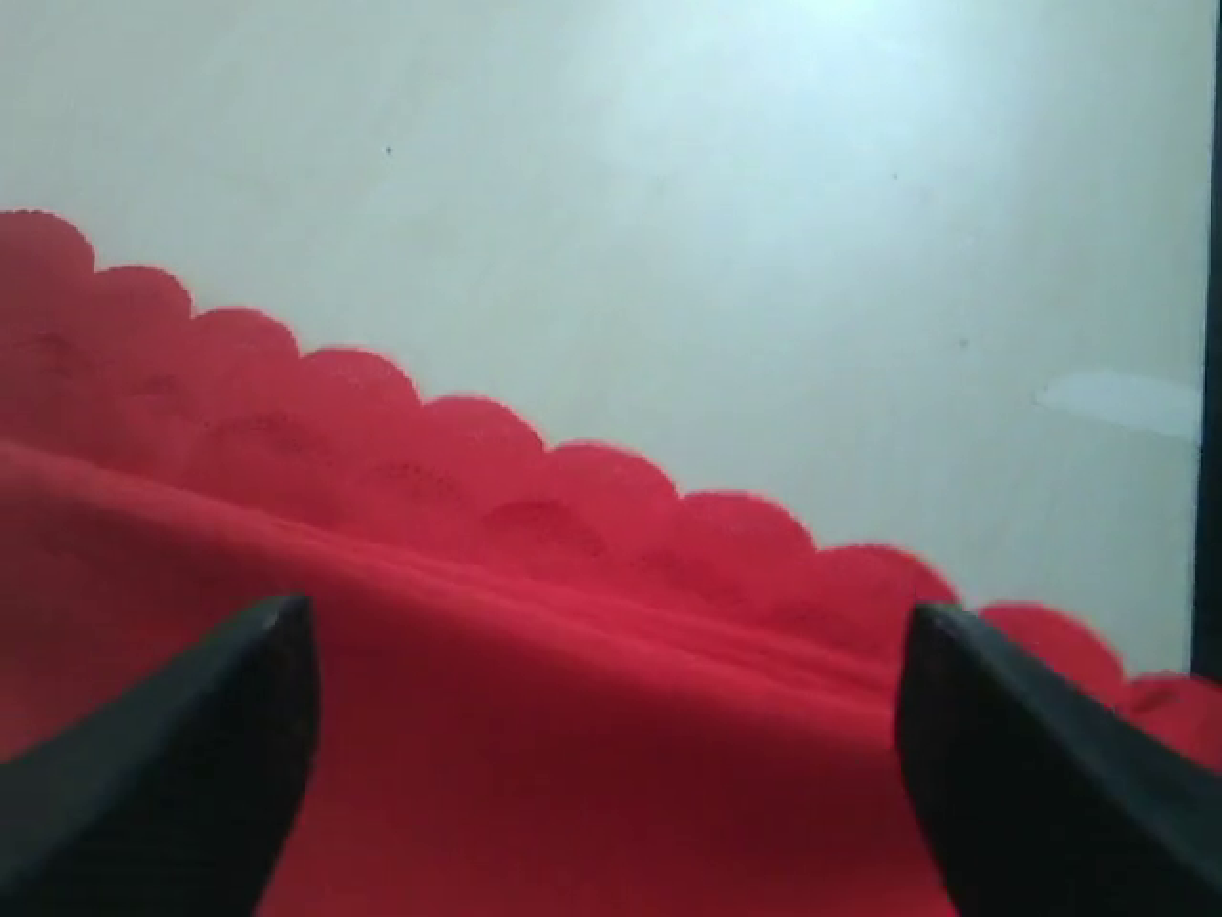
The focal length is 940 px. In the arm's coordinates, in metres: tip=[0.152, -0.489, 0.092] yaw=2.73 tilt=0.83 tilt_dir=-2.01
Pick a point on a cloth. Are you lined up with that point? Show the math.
Cloth: pixel (573, 767)
Spot straight below the gripper: (603, 767)
Gap right in the picture: about -0.007 m
Gap up in the picture: about 0.000 m
Picture right, in the arm's axes = (cos(yaw), sin(yaw)) = (cos(2.73), sin(2.73)) = (-0.916, 0.400)
Picture up, in the arm's axes = (-sin(yaw), cos(yaw)) = (-0.400, -0.916)
Move = gap right * picture right + gap up * picture up = -0.007 * (-0.916, 0.400) + 0.000 * (-0.400, -0.916) = (0.006, -0.003) m
Target = tip + move = (0.152, -0.489) + (0.006, -0.003) = (0.158, -0.492) m
Length of the move = sqrt(0.006^2 + (-0.003)^2) = 0.007 m
Lined up (within 0.02 m)? 0.007 < 0.02, so yes
